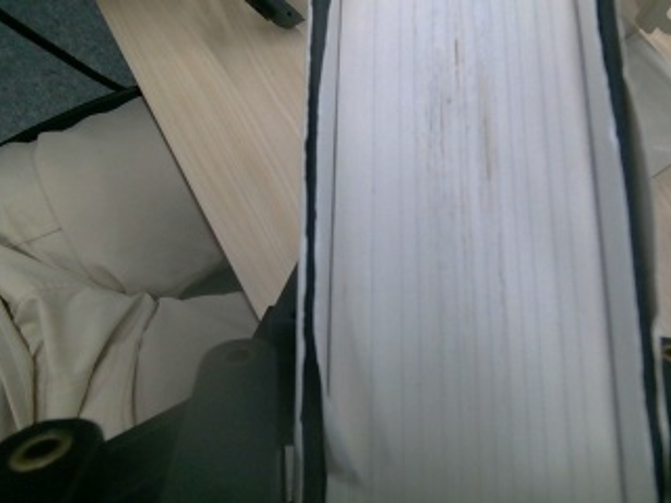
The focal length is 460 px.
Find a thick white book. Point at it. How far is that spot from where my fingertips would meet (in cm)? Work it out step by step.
Where the fingertips would meet: pixel (423, 277), depth ≈ 11.2 cm
Thick white book: pixel (472, 319), depth ≈ 6.5 cm
Forward = object depth - fingertip depth = 6.5 - 11.2 = -4.7 cm
Right of the fingertips ≈ 0.3 cm
Down from the fingertips ≈ 0.3 cm
Straight-line distance = sqrt(forward^2 + right^2 + down^2) = sqrt((-4.7)^2 + 0.3^2 + 0.3^2) = 4.7 cm
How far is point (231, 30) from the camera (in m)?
0.338
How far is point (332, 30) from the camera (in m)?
0.074
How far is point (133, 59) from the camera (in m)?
0.341
